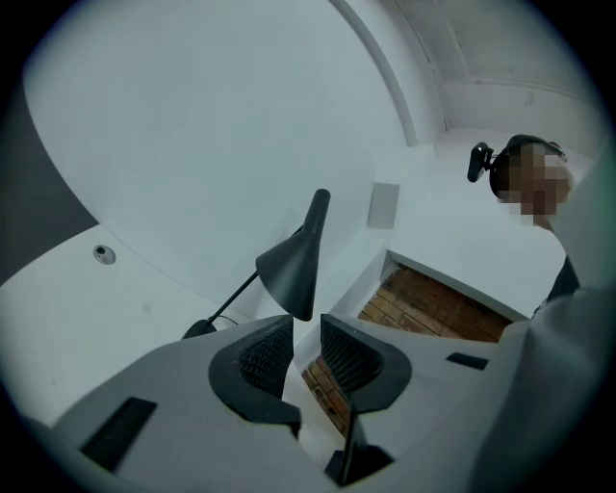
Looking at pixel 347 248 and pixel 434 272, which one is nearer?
pixel 434 272

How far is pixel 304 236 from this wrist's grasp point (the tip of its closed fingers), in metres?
0.166

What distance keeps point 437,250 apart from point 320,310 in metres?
0.533

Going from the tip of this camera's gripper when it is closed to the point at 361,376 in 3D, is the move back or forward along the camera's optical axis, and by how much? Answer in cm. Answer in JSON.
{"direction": "back", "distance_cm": 4.6}

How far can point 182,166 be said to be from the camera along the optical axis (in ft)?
0.908

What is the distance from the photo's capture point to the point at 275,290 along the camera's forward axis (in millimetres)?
191

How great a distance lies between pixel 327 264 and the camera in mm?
650

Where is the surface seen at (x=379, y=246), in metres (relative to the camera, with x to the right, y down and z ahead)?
(0.317, 0.000, 0.588)

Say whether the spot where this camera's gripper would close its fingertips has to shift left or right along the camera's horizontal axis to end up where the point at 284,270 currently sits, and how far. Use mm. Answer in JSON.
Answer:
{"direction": "left", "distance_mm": 40}

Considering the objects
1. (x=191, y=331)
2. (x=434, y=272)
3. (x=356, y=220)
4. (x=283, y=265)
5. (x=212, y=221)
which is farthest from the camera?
(x=356, y=220)

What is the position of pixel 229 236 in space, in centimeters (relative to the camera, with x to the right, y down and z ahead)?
(-23.0, -2.9, 40.6)

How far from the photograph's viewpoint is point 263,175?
0.395 m

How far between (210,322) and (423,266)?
0.734 m

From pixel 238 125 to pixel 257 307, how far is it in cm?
62.4

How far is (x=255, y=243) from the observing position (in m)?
0.456

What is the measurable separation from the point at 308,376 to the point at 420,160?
1175 millimetres

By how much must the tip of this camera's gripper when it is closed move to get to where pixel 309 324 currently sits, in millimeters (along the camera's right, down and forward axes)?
(5, 264, 438)

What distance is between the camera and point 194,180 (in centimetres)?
30.7

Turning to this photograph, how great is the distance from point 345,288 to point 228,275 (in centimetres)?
43.6

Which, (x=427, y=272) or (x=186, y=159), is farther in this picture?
(x=427, y=272)

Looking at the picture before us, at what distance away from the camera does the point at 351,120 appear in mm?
461

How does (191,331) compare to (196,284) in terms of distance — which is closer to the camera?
(191,331)

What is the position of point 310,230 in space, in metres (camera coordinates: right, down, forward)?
(0.008, -0.029, 0.272)

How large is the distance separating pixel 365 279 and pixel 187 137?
0.777 metres

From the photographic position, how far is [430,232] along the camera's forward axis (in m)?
0.516

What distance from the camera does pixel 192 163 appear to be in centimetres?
28.9

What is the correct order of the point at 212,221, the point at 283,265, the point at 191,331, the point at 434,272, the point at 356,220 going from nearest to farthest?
the point at 283,265 < the point at 191,331 < the point at 212,221 < the point at 434,272 < the point at 356,220
